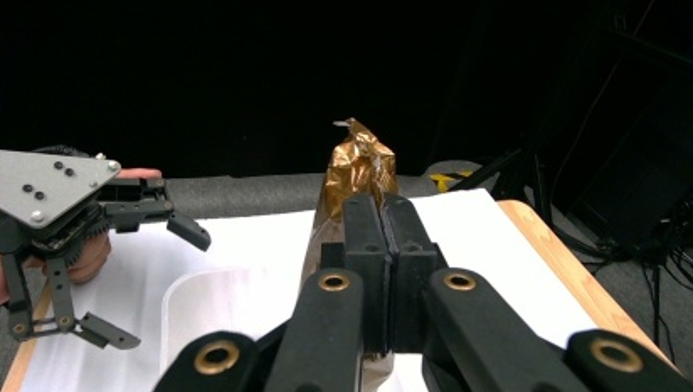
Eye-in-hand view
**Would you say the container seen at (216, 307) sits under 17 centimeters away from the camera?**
No.

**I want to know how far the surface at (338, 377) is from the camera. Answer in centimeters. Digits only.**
4.9

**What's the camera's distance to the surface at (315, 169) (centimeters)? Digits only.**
130.7

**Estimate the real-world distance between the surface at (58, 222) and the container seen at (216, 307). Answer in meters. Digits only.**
0.120

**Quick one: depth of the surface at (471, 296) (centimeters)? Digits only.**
6.6

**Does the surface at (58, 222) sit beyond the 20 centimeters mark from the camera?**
Yes.

